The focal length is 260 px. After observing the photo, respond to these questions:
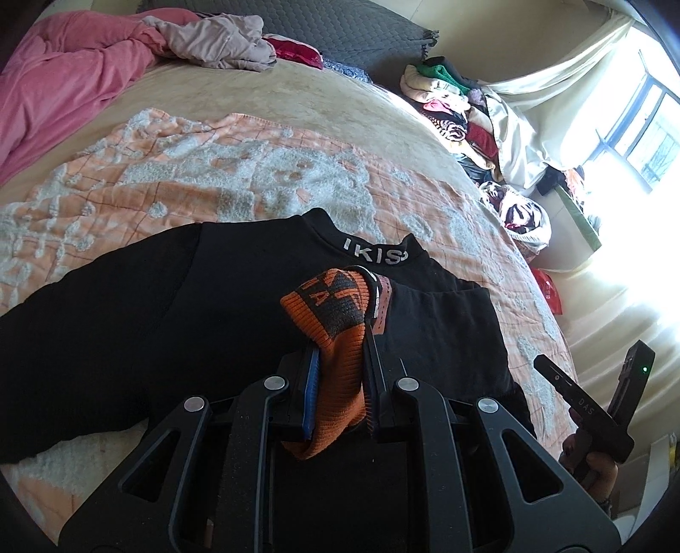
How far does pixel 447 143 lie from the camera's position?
4.299ft

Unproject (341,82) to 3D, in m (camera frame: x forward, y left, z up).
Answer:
(1.001, -0.010, 0.885)

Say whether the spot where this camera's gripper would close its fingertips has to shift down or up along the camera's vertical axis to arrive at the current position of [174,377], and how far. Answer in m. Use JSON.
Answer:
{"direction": "down", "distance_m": 0.031}

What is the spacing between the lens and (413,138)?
2.560 feet

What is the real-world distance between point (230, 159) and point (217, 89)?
0.391 m

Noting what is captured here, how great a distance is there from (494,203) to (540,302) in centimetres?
106.9

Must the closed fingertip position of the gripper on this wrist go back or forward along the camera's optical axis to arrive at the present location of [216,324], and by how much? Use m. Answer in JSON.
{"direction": "forward", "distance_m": 0.040}

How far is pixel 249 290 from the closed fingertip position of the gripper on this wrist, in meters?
0.102

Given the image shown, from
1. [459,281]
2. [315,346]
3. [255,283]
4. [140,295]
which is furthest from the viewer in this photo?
[459,281]

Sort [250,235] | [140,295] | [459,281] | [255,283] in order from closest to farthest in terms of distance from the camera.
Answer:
1. [140,295]
2. [255,283]
3. [250,235]
4. [459,281]

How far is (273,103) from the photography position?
0.528 meters

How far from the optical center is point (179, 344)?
145 mm

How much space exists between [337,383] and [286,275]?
5.56 inches

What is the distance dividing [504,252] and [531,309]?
5.82 inches

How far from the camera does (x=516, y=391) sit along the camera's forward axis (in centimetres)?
25.0

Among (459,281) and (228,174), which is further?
(459,281)

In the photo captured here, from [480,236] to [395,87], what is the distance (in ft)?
5.168

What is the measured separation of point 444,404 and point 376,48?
6.539 ft

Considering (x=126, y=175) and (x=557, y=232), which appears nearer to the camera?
(x=126, y=175)

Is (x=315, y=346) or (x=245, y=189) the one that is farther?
(x=245, y=189)

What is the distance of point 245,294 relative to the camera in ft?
0.647

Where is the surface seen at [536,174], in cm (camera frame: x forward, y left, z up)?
(137.3, -139.6, 68.4)

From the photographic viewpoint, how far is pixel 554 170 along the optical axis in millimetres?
1301

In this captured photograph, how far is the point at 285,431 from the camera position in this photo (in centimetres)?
6.1

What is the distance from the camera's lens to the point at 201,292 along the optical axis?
179 millimetres

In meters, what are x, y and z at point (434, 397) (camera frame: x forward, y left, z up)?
(0.067, -0.028, -0.037)

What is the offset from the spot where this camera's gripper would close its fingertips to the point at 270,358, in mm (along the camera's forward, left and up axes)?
(36, 46, -24)
